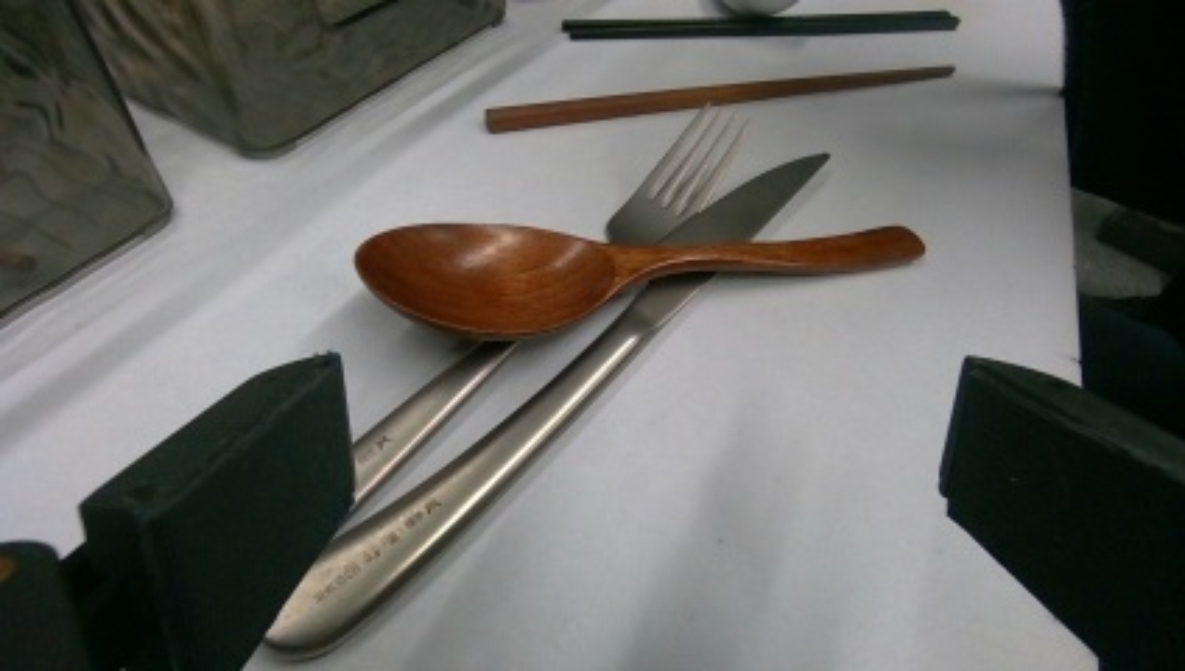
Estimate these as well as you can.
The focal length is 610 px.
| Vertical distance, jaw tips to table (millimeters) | 41 |
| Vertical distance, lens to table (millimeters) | 130 |
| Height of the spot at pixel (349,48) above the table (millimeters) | 24 |
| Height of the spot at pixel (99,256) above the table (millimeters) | 0 |
